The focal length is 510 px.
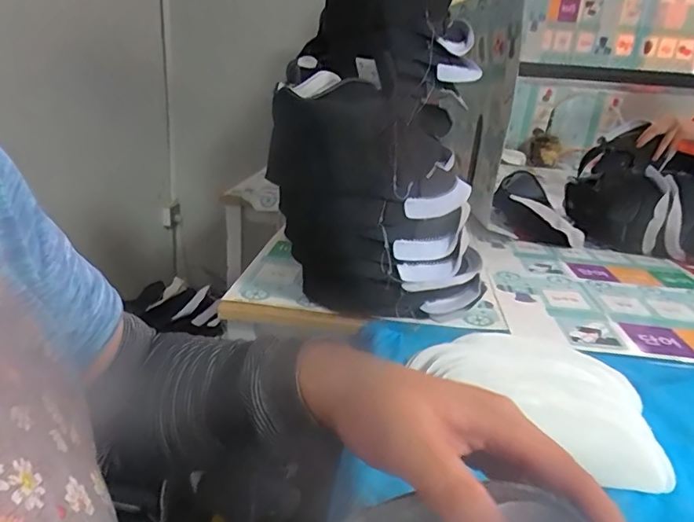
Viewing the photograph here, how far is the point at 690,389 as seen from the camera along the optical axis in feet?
1.951

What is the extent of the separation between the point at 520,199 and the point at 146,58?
1.836 meters

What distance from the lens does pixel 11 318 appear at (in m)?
0.241

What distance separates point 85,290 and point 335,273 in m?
0.412

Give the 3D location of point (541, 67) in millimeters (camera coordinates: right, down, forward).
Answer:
(803, -800, 2096)

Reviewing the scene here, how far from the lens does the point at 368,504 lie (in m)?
0.220

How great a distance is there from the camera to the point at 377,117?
605 millimetres

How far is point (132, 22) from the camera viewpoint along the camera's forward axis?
7.056ft

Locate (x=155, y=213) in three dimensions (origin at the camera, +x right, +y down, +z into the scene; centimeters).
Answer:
(-95.1, -23.5, 251.3)

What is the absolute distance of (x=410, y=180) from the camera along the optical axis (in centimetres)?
64.7

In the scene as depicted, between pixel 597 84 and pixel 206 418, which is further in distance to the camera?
pixel 597 84

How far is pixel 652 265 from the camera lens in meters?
1.061

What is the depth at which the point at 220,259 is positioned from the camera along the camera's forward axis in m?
2.537

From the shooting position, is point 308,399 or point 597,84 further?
point 597,84

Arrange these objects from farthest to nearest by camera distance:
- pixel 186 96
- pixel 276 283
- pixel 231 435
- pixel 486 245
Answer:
1. pixel 186 96
2. pixel 486 245
3. pixel 276 283
4. pixel 231 435

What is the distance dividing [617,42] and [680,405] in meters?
1.973

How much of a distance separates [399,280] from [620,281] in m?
0.505

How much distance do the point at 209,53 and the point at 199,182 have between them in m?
0.587

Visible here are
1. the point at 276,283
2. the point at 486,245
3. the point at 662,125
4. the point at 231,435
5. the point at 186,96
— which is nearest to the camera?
the point at 231,435

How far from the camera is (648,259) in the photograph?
109.0 centimetres

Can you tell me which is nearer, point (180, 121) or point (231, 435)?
point (231, 435)

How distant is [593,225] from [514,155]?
980mm

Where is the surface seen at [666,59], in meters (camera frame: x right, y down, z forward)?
(1.499, -0.946, 2.381)
